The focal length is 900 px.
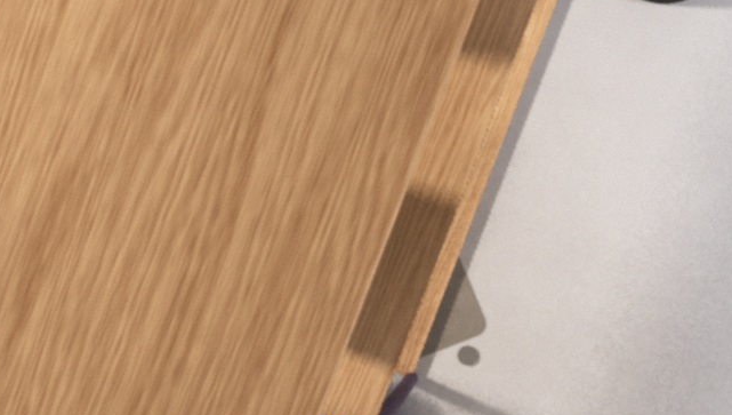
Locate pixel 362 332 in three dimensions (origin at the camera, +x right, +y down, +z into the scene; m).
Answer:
(-0.002, 0.079, 0.571)

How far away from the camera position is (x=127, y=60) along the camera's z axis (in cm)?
29.4

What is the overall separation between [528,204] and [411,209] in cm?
31.5

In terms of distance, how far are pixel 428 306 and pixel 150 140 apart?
59.4 cm

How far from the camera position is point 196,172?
0.945ft

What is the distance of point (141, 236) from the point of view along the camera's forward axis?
28.9 cm

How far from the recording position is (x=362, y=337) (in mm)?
571

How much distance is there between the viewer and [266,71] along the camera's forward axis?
0.941 ft

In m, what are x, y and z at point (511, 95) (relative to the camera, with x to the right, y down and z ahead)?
(0.137, -0.106, 0.860)

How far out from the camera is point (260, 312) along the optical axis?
282 millimetres

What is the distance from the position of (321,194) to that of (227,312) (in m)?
0.048

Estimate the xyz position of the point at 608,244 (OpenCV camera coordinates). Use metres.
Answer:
(0.227, 0.034, 0.848)

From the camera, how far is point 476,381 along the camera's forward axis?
2.811ft

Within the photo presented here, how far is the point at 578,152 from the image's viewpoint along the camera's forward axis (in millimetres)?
857

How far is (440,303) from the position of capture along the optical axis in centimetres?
86.6
